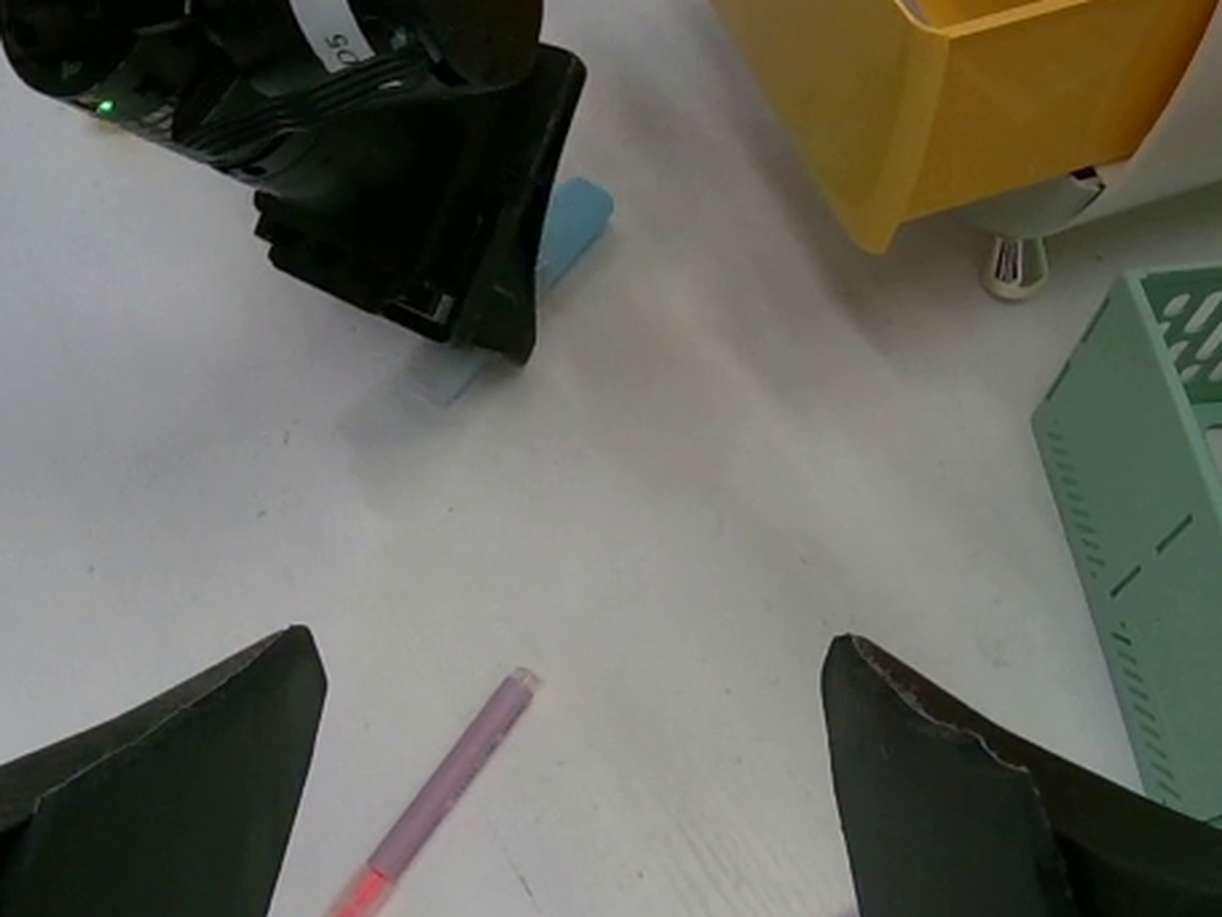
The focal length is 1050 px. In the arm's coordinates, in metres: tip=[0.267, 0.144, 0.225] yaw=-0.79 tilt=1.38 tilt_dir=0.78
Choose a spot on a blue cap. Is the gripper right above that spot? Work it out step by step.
Blue cap: pixel (572, 223)
Spot straight below the gripper: (598, 904)
Error right in the picture ≈ -0.013 m
Error up in the picture ≈ 0.267 m
Picture right, in the arm's axes = (cos(yaw), sin(yaw)) = (cos(-0.79), sin(-0.79)) = (0.704, -0.710)
Picture up, in the arm's axes = (-sin(yaw), cos(yaw)) = (0.710, 0.704)
Move = error right × picture right + error up × picture up = -0.013 × (0.704, -0.710) + 0.267 × (0.710, 0.704) = (0.180, 0.197) m
Target = tip + move = (0.267, 0.144) + (0.180, 0.197) = (0.447, 0.341) m
Distance to move = √(0.180² + 0.197²) = 0.267 m
Lined up (within 0.02 m)? 0.267 ≥ 0.02, so no
